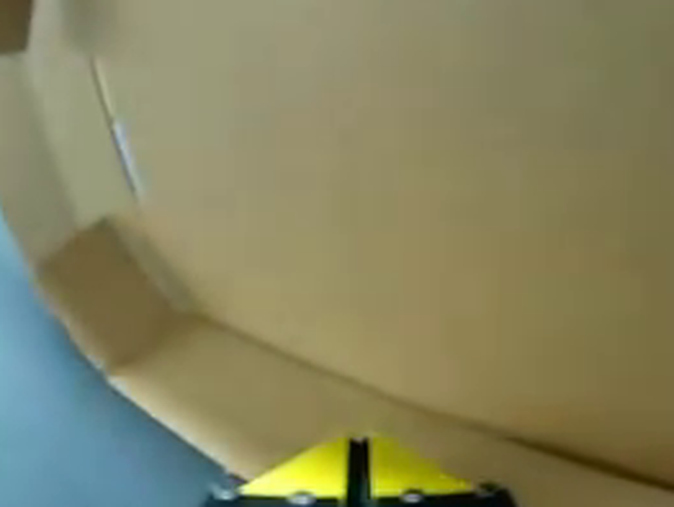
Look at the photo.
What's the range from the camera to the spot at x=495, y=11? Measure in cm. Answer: 7.4
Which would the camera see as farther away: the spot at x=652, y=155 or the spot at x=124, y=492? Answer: spot at x=124, y=492
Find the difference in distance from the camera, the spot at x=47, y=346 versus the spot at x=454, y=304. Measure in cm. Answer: 8.0
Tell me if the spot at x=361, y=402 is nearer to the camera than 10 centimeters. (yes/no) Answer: no
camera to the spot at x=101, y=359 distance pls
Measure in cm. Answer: 16.7
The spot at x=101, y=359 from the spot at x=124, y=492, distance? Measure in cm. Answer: 6.1
